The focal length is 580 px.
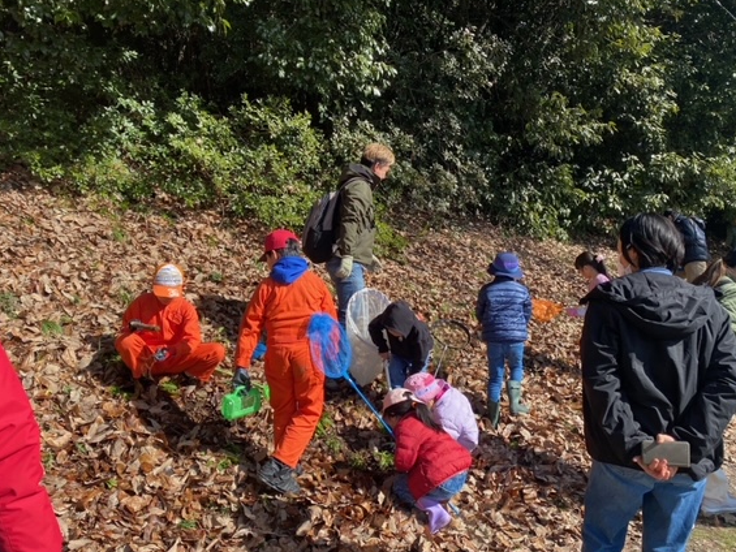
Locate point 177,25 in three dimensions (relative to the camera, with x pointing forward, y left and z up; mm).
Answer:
(9755, 3203, 4224)

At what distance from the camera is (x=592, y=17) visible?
12.4m

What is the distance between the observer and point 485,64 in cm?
1224

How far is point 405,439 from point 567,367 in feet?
13.6

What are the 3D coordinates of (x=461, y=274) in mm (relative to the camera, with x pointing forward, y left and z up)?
(10112, -1648, 34)

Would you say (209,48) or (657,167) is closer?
(209,48)

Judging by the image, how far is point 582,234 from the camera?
15472 millimetres

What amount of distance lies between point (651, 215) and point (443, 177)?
9.67 m

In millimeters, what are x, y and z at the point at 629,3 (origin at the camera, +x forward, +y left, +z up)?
(11993, -5459, 5688)

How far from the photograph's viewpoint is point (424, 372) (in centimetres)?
491

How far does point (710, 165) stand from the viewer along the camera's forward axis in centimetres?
1557

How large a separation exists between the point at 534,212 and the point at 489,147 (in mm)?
1945

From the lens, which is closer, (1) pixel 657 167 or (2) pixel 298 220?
(2) pixel 298 220

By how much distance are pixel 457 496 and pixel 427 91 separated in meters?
9.28

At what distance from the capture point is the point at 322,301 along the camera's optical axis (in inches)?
183

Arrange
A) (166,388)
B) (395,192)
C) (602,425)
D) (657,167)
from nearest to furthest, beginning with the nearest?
(602,425) < (166,388) < (395,192) < (657,167)

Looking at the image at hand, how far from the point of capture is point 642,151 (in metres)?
15.7

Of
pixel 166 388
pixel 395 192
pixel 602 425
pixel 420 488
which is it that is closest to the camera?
pixel 602 425

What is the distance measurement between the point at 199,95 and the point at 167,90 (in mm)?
678

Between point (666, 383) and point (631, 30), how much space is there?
12.3m

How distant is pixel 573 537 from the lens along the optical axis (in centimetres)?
462

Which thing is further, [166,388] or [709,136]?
[709,136]

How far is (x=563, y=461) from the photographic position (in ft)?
18.5
